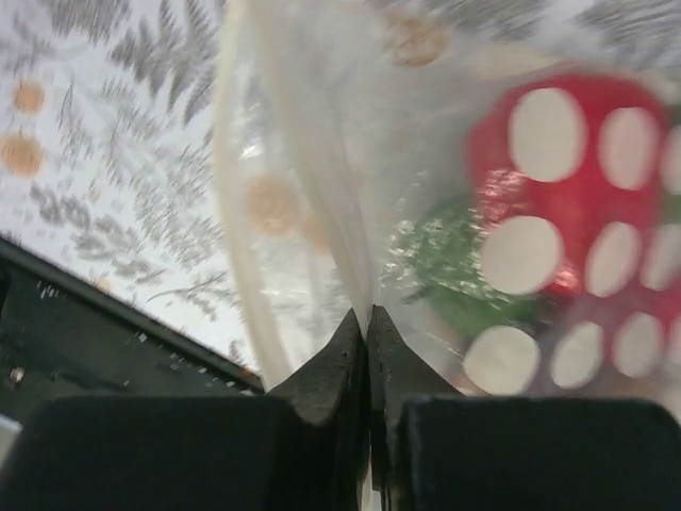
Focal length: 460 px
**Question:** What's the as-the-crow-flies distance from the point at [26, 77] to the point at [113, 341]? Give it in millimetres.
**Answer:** 187 mm

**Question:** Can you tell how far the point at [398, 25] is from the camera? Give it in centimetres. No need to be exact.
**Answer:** 27 cm

